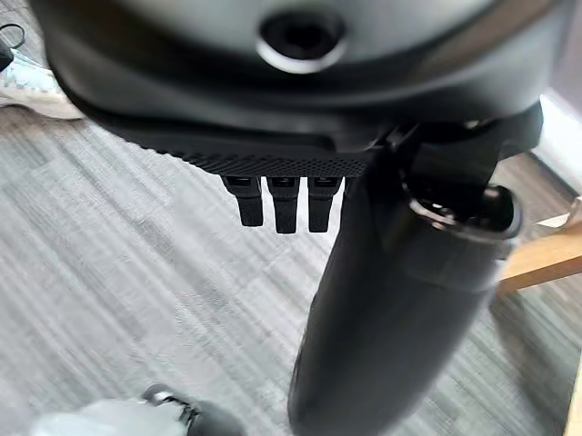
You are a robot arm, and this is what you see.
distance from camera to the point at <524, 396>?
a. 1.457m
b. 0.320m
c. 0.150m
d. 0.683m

d.

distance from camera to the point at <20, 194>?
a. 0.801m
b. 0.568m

b.

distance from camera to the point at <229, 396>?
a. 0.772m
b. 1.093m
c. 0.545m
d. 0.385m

c.

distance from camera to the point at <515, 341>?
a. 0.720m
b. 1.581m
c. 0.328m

a.

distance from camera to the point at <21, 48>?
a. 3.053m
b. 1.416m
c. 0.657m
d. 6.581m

c.

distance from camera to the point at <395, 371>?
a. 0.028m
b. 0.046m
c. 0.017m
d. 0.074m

d.

